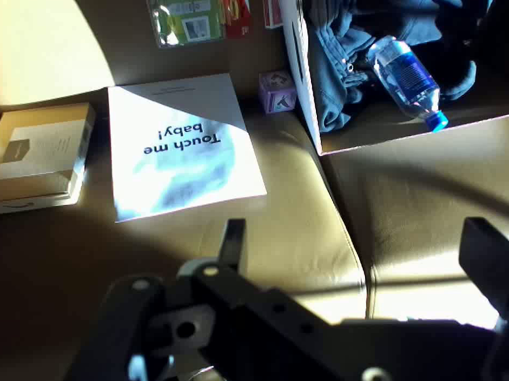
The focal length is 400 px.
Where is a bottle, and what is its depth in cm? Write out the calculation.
Position in the image: (408, 81)
Opposite edges: (377, 40), (443, 128)
Size in pixels = sqrt((443 - 377)^2 + (128 - 40)^2) = 110 px
Physical size ≈ 18.5 cm
Distance = focal length * physical size / size in pixels = 400 * 18.5 / 110 = 67.3 cm
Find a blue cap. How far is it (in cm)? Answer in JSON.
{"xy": [437, 120], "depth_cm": 64.6}
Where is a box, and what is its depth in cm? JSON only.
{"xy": [31, 169], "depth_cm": 65.4}
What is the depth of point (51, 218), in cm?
62.9
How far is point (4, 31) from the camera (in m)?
0.66
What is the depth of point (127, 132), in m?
0.69
